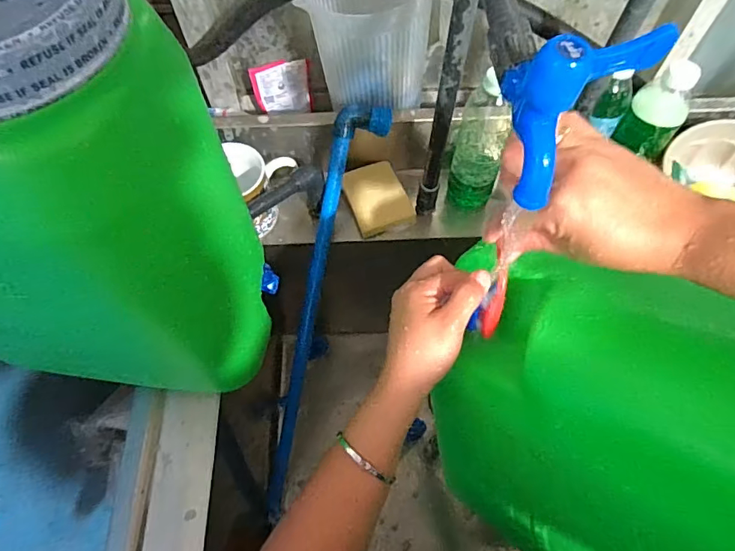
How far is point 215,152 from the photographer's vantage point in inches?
13.87

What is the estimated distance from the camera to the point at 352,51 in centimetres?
54.1

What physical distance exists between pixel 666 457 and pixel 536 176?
0.185 meters

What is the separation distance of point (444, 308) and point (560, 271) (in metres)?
0.103

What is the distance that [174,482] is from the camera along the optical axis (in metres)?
0.515

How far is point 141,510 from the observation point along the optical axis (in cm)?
50.2

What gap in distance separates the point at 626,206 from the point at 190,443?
484 mm

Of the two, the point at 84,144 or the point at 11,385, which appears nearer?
the point at 84,144

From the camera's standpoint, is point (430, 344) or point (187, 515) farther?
point (187, 515)

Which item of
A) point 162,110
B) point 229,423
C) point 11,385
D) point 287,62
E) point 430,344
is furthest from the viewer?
point 229,423

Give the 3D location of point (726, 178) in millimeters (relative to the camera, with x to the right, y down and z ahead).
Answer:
(469, -127, 624)

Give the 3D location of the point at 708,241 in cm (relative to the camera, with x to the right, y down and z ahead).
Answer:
(18.8, -1.9, 26.4)

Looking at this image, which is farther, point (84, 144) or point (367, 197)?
point (367, 197)

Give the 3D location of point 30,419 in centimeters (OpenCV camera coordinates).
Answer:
(-44.3, 19.0, 62.8)

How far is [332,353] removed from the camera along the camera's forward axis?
2.970 feet

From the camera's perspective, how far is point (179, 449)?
529 millimetres

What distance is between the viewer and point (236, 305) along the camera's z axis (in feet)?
1.381

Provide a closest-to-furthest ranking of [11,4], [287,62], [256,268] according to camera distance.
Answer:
[11,4] < [256,268] < [287,62]

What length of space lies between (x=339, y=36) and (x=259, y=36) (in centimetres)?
19.3

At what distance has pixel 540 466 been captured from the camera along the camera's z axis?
369 mm

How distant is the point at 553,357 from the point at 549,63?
191 mm

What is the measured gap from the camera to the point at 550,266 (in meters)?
0.385

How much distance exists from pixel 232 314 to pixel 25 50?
262 mm
